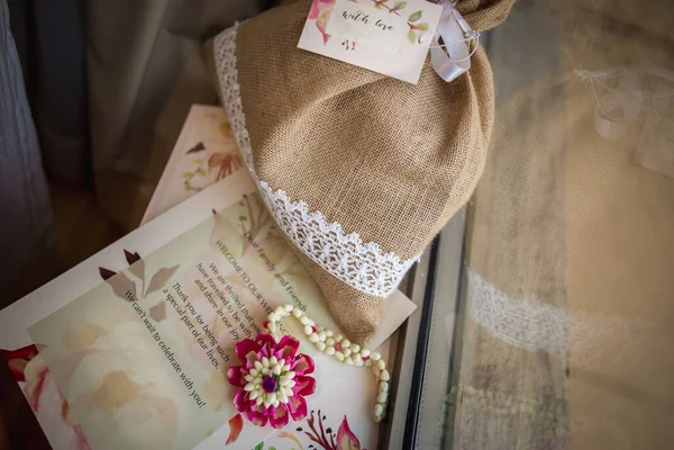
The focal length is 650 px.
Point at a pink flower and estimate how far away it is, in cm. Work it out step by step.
Pixel: (272, 380)
Edge pixels: (263, 333), (280, 428)
Size in pixels = sqrt((280 - 263)**2 + (428 - 333)**2) = 97 px
Actual size ~ 6.0 cm
Depth = focal length * actual size / size in pixels = 650 * 6.0 / 97 = 40.2 cm
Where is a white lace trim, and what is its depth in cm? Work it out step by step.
Pixel: (298, 213)
Edge pixels: (215, 42), (379, 296)
Size in pixels = sqrt((379 - 215)**2 + (296 - 42)**2) = 302 px
Actual size ~ 19.1 cm
Depth = focal length * actual size / size in pixels = 650 * 19.1 / 302 = 41.1 cm
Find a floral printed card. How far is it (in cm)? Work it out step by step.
Pixel: (196, 159)
Edge pixels: (144, 223), (226, 113)
Size in pixels = sqrt((226 - 144)**2 + (223 - 113)**2) = 137 px
Actual size ~ 10.6 cm
Depth = focal length * actual size / size in pixels = 650 * 10.6 / 137 = 50.3 cm
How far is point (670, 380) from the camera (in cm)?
34.4
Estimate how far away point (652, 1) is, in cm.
36.6
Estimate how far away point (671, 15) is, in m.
0.36
